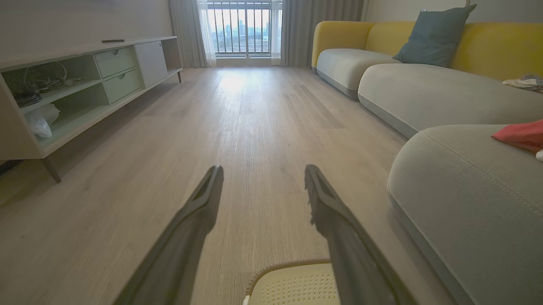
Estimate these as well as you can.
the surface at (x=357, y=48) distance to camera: 101.7 in
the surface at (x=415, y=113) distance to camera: 43.3 in
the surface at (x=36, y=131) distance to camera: 30.8 in
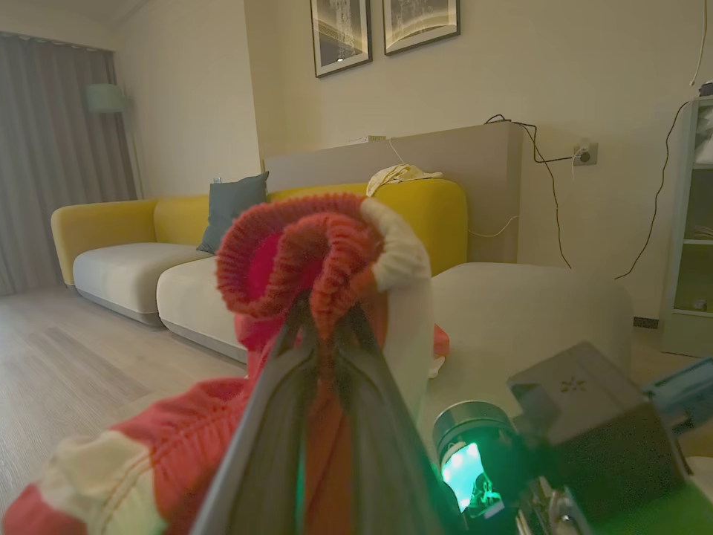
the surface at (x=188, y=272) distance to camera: 60.1 in
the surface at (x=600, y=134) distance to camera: 60.9 in
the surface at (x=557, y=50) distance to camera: 61.8 in
